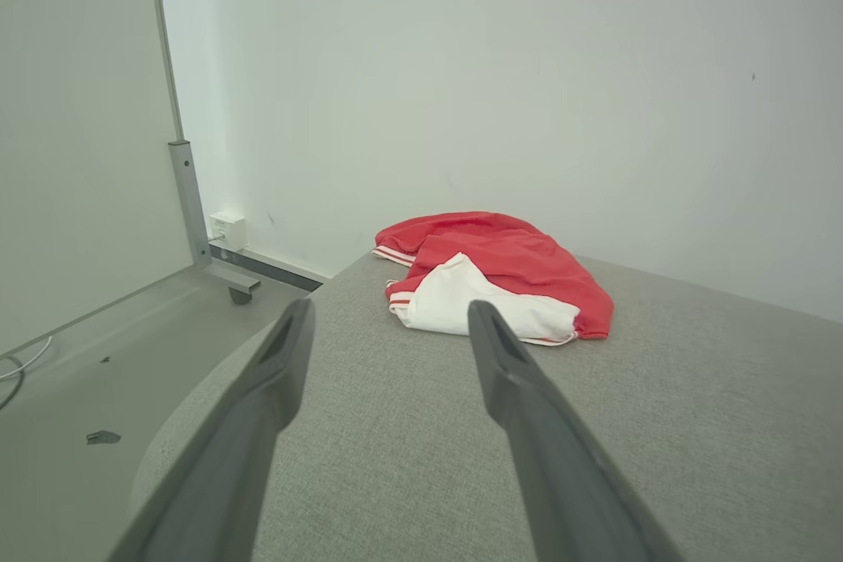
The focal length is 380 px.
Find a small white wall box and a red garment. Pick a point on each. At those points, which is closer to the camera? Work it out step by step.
Small white wall box: at (227, 223), depth ≈ 101.3 cm
Red garment: at (515, 253), depth ≈ 39.1 cm
Depths: 39.1 < 101.3
Answer: red garment
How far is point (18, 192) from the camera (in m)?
0.61
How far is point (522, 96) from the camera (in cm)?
62.6
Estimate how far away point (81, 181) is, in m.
0.69
